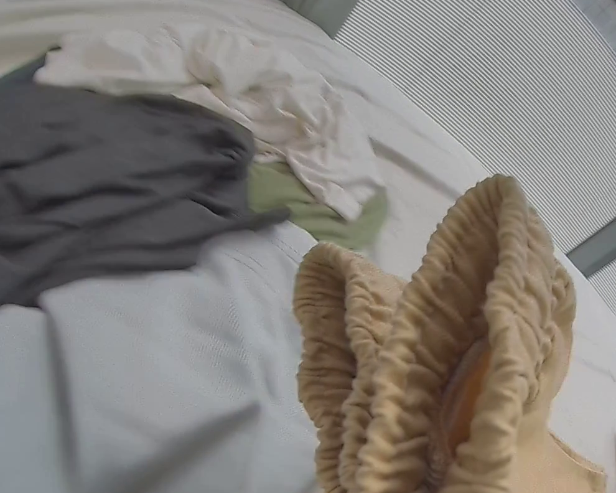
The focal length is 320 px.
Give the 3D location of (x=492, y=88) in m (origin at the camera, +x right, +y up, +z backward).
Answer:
(0.605, 0.595, -0.997)

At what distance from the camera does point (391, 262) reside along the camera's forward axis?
1.014 feet

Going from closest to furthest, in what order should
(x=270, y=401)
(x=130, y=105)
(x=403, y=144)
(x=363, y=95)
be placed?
(x=270, y=401), (x=130, y=105), (x=403, y=144), (x=363, y=95)

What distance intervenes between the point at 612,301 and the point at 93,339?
1740 mm

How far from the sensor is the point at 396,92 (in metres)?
0.941

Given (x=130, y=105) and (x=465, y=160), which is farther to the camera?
(x=465, y=160)

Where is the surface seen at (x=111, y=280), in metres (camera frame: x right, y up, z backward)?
(-0.086, -0.011, -0.134)

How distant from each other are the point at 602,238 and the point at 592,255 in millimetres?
92

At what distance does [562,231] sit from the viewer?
1134 millimetres

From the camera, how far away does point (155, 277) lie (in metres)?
0.145

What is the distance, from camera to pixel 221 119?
0.243m

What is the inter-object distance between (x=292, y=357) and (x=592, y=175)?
1433 millimetres

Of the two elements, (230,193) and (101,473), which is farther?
(230,193)

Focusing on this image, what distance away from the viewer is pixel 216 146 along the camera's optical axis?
22.4 centimetres

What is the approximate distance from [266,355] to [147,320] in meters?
0.056

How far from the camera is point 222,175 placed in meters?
0.223

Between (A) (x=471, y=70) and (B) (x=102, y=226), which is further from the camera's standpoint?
(A) (x=471, y=70)

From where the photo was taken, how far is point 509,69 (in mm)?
948

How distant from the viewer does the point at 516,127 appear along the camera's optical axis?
1.026 meters

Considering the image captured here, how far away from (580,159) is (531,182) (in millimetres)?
224

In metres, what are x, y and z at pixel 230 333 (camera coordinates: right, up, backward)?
(-0.035, -0.037, -0.140)

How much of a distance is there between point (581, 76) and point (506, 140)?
372mm

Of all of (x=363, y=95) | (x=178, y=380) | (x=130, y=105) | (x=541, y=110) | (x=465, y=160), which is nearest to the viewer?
(x=178, y=380)
